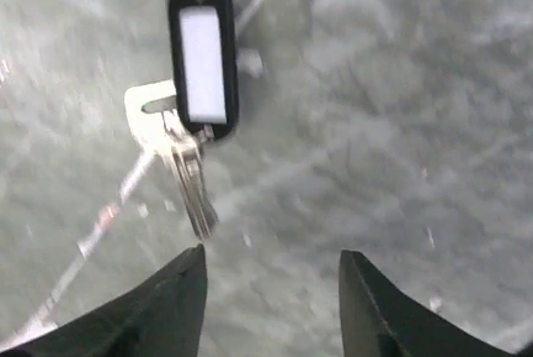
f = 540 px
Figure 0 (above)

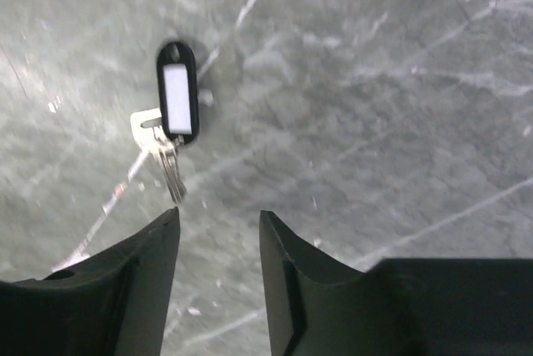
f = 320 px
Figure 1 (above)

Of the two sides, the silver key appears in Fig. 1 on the left.
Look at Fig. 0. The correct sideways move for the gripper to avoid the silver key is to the right.
